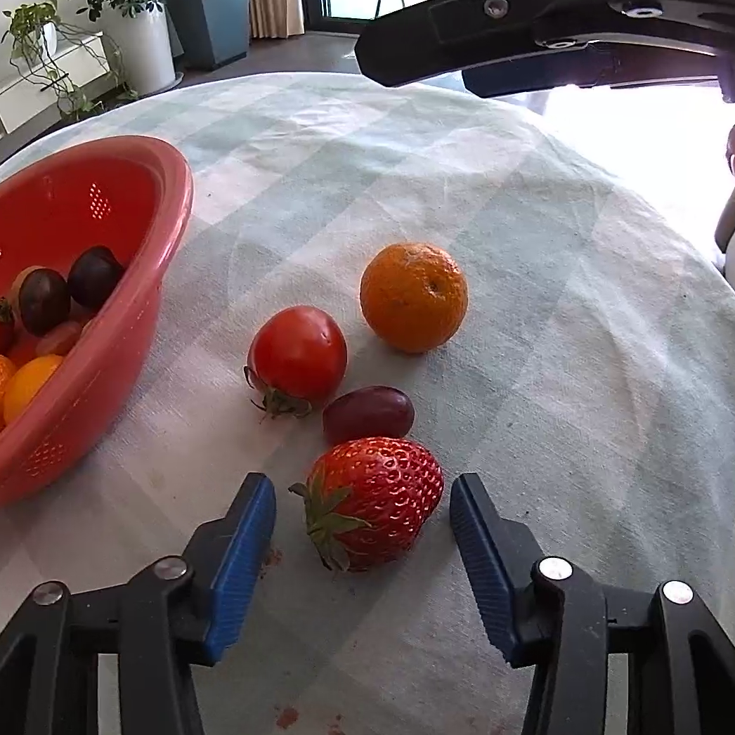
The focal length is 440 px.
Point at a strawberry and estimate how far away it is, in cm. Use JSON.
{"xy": [368, 496], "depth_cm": 10.4}
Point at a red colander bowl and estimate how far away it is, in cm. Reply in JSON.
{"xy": [119, 192], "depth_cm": 16.8}
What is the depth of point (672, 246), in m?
0.191
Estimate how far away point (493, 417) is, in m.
0.148
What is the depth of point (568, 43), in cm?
6.0
